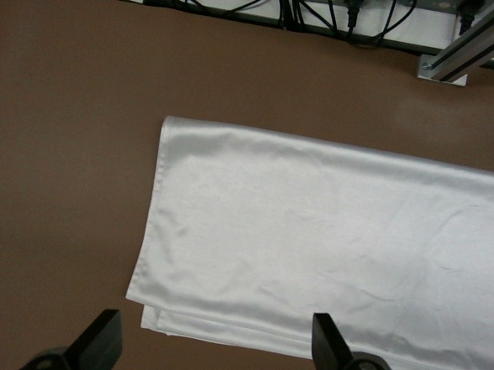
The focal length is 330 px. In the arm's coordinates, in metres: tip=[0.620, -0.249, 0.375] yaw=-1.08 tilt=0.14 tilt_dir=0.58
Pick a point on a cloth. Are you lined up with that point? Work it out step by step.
Cloth: pixel (275, 228)
Going straight down, the gripper lands at: (235, 254)
Offset right in the picture ≈ 0.067 m
Offset up in the picture ≈ 0.042 m
Picture right, in the arm's axes = (cos(yaw), sin(yaw)) = (cos(-1.08), sin(-1.08)) = (0.471, -0.882)
Picture up, in the arm's axes = (-sin(yaw), cos(yaw)) = (0.882, 0.471)
Move = offset right * picture right + offset up * picture up = 0.067 * (0.471, -0.882) + 0.042 * (0.882, 0.471) = (0.069, -0.039) m
New position = tip + move = (0.620, -0.249) + (0.069, -0.039) = (0.689, -0.288) m
Distance to move = sqrt(0.069^2 + (-0.039)^2) = 0.079 m
Lined up (within 0.02 m)? 0.079 >= 0.02, so no
